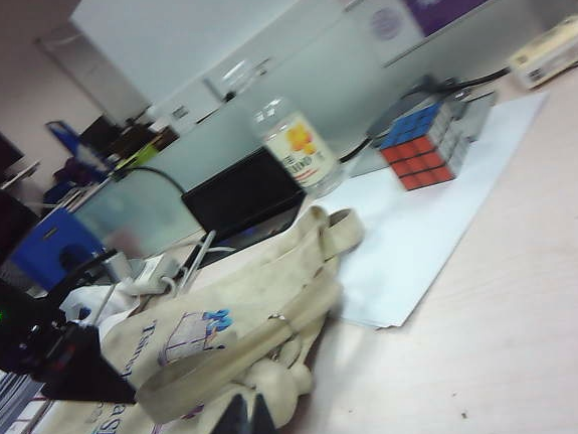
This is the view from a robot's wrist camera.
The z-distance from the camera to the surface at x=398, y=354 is 12.5 inches.
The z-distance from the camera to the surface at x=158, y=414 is 13.3 inches.
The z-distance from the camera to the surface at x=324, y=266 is 18.2 inches.
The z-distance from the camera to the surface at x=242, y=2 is 29.4 inches.
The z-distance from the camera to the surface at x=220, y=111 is 27.4 inches.
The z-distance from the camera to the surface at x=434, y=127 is 17.1 inches.
